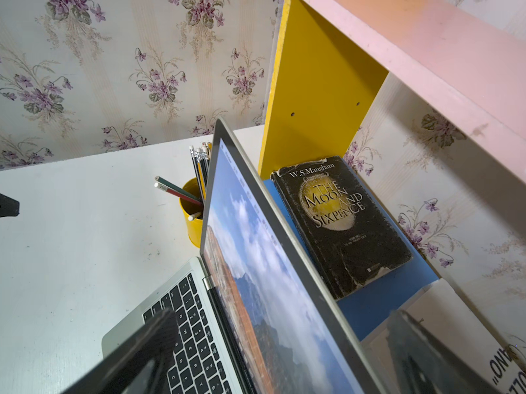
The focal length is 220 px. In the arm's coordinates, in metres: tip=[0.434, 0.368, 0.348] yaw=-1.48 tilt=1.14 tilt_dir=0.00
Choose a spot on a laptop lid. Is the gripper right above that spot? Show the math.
Laptop lid: at (267, 255)
Where the gripper would land: (248, 355)
Gap right in the picture: about -0.002 m
Gap up in the picture: about 0.040 m
Picture right, in the arm's axes = (cos(yaw), sin(yaw)) = (cos(-1.48), sin(-1.48)) = (0.091, -0.996)
Picture up, in the arm's axes = (-sin(yaw), cos(yaw)) = (0.996, 0.091)
Move = gap right * picture right + gap up * picture up = -0.002 * (0.091, -0.996) + 0.040 * (0.996, 0.091) = (0.040, 0.006) m
New position = tip + move = (0.434, 0.368) + (0.040, 0.006) = (0.474, 0.374) m
Length of the move = sqrt(0.040^2 + 0.006^2) = 0.040 m
Lined up (within 0.02 m)? 0.040 >= 0.02, so no
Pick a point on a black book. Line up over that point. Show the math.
Black book: at (339, 222)
Where the gripper would land: (248, 355)
Gap right in the picture: about 0.134 m
Gap up in the picture: about 0.175 m
Picture right, in the arm's axes = (cos(yaw), sin(yaw)) = (cos(-1.48), sin(-1.48)) = (0.091, -0.996)
Picture up, in the arm's axes = (-sin(yaw), cos(yaw)) = (0.996, 0.091)
Move = gap right * picture right + gap up * picture up = 0.134 * (0.091, -0.996) + 0.175 * (0.996, 0.091) = (0.186, -0.118) m
New position = tip + move = (0.434, 0.368) + (0.186, -0.118) = (0.620, 0.250) m
Length of the move = sqrt(0.186^2 + (-0.118)^2) = 0.220 m
Lined up before the move (within 0.02 m)? 0.220 >= 0.02, so no
